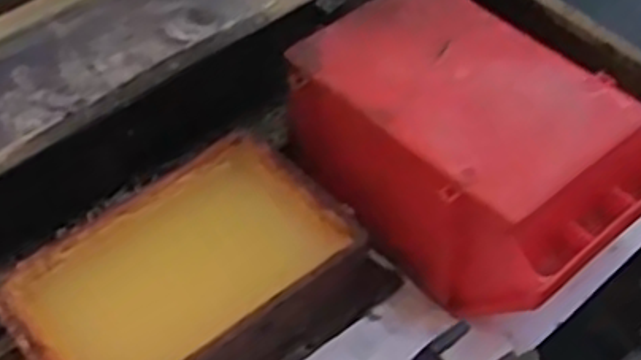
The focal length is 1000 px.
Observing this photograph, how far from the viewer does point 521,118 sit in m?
0.611

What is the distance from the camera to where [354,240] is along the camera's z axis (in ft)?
2.007

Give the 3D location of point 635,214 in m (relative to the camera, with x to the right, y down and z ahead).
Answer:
(0.190, 0.021, 0.595)

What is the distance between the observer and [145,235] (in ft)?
2.067

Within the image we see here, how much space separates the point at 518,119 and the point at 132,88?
26.8 centimetres

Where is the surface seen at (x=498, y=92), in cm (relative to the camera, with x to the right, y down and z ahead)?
(11.2, -5.5, 62.0)

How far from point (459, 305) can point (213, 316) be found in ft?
0.519

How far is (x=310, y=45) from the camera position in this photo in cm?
66.6

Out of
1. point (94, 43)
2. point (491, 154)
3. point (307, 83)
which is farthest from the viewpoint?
point (94, 43)

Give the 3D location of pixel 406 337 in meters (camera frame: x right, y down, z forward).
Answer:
(0.056, 0.102, 0.643)

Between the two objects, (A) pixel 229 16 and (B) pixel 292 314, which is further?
(A) pixel 229 16

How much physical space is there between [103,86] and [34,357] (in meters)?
0.206

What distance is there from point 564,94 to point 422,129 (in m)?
0.095

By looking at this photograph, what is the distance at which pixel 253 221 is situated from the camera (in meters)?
0.632

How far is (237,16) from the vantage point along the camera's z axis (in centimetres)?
74.9

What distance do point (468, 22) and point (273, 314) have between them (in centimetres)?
23.0

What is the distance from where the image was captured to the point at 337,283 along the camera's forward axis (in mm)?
622

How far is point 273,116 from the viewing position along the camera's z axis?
779 mm

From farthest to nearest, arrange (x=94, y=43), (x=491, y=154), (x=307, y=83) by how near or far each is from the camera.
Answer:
(x=94, y=43), (x=307, y=83), (x=491, y=154)

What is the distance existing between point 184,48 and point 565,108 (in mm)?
282

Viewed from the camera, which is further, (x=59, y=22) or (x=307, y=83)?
(x=59, y=22)

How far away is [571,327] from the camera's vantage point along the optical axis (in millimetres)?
1532

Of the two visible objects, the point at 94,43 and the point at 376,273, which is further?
the point at 94,43
